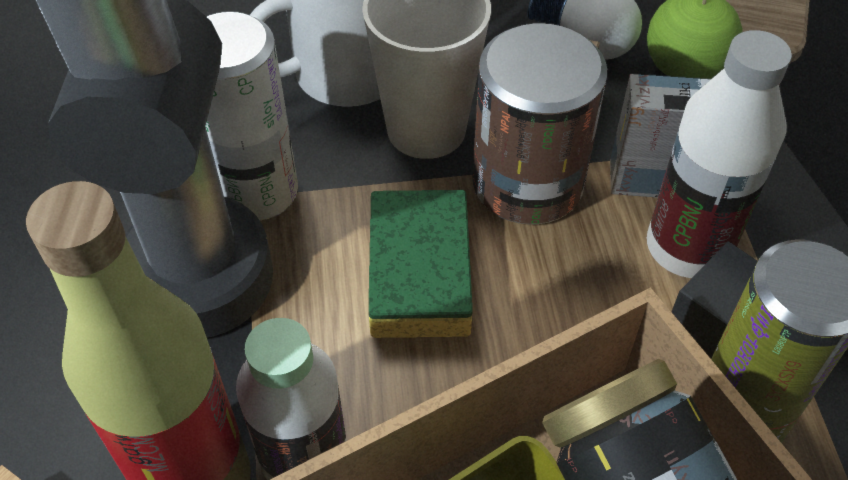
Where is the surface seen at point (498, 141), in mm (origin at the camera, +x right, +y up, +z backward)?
(44, 58, -574)

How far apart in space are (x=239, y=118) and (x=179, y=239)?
7.8 centimetres

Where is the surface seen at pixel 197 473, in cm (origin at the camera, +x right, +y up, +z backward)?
(-10.7, -11.0, -46.0)

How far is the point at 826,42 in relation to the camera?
211.2 cm

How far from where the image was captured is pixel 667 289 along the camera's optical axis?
598mm

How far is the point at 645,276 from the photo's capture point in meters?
0.604

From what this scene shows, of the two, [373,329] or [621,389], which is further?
[373,329]

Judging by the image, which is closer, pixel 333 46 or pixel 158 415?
pixel 158 415

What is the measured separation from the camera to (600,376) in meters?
0.549

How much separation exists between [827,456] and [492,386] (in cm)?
20.0

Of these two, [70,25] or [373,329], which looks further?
[373,329]

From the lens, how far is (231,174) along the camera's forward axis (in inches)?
23.21

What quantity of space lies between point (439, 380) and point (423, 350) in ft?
0.072

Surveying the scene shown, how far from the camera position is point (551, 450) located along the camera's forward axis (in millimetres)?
532

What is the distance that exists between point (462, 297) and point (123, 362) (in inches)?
8.96

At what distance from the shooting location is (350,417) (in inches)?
21.53

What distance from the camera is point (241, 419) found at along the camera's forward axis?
1.793ft
